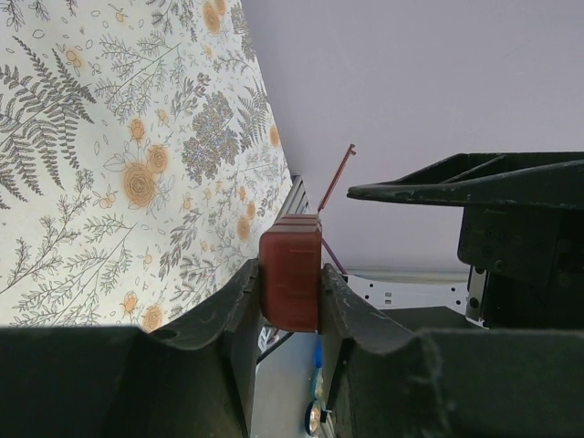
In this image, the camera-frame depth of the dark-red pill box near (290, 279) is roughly 13 cm.
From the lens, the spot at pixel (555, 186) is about 13 cm away.
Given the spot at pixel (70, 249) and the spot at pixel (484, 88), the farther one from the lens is the spot at pixel (484, 88).
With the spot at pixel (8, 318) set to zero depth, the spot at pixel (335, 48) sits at 38 cm.
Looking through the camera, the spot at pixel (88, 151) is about 31 cm away.
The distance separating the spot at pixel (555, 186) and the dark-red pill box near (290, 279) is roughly 11 cm.
